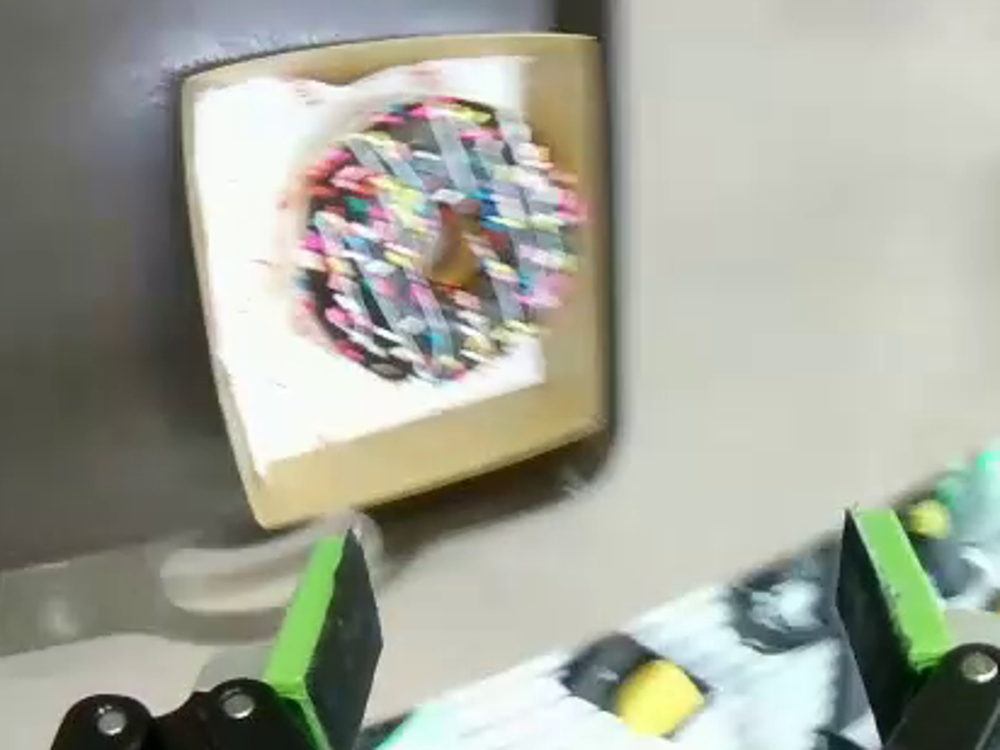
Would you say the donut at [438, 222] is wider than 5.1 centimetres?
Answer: Yes.
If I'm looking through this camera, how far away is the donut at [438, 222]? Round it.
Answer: Roughly 0.27 metres.
